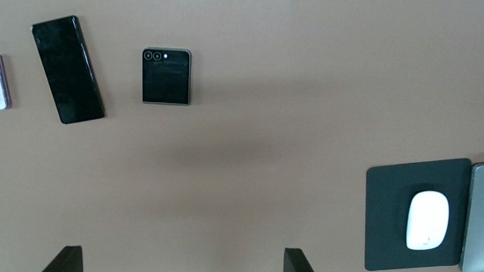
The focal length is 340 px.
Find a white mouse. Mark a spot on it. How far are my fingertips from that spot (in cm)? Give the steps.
Where the fingertips would meet: pixel (184, 256), depth ~ 16.4 cm
White mouse: pixel (428, 220), depth ~ 55.3 cm
Forward = object depth - fingertip depth = 55.3 - 16.4 = 38.9 cm
Right of the fingertips ~ 37.4 cm
Down from the fingertips ~ 9.1 cm
Straight-line distance = sqrt(forward**2 + right**2 + down**2) = sqrt(38.9**2 + 37.4**2 + 9.1**2) = 54.7 cm
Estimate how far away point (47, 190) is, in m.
0.59
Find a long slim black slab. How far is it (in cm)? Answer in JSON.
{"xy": [67, 69], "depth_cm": 51.4}
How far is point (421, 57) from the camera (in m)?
0.49
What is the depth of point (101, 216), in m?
0.60
